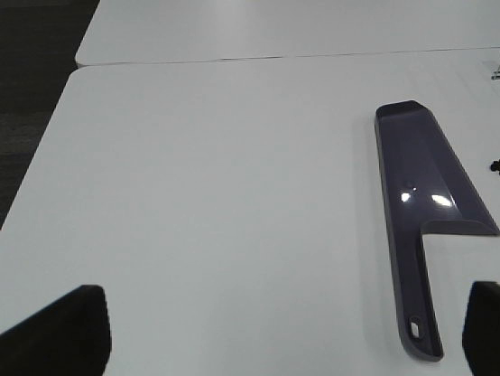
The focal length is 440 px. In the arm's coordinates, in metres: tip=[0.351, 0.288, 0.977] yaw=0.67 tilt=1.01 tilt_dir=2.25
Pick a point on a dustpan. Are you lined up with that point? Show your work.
Dustpan: at (424, 180)
Going straight down, the gripper lands: below the image
Gap right in the image ≈ 0.157 m
Gap up in the image ≈ 0.267 m
Image right, in the arm's axes = (cos(yaw), sin(yaw)) = (cos(0.67), sin(0.67)) = (0.784, 0.621)
Image up, in the arm's axes = (-sin(yaw), cos(yaw)) = (-0.621, 0.784)
Move = gap right · image right + gap up · image up = 0.157 · (0.784, 0.621) + 0.267 · (-0.621, 0.784) = (-0.043, 0.307) m
Target = tip + move = (0.351, 0.288) + (-0.043, 0.307) = (0.308, 0.595) m
Length of the move = √((-0.043)² + 0.307²) = 0.310 m
Lined up (within 0.02 m)? 0.310 ≥ 0.02, so no
